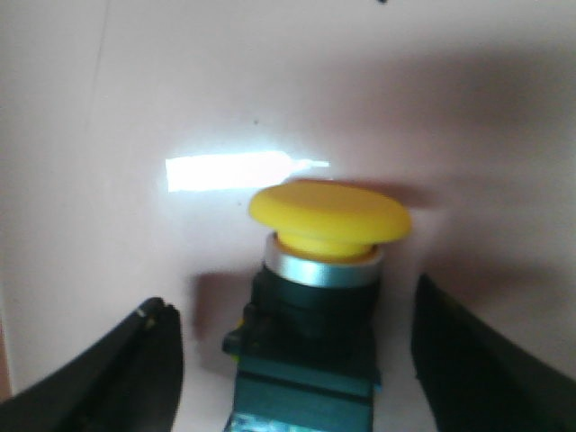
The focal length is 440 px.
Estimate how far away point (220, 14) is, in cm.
12.7
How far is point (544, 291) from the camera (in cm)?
12.3
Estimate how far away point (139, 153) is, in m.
0.136
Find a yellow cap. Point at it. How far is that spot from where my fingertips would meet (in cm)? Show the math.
Where the fingertips would meet: pixel (296, 327), depth ≈ 11.7 cm
Yellow cap: pixel (325, 220), depth ≈ 9.4 cm
Forward = object depth - fingertip depth = 9.4 - 11.7 = -2.3 cm
Right of the fingertips ≈ 0.6 cm
Down from the fingertips ≈ -2.9 cm
Total distance = √(forward² + right² + down²) = √((-2.3)² + 0.6² + (-2.9)²) = 3.7 cm
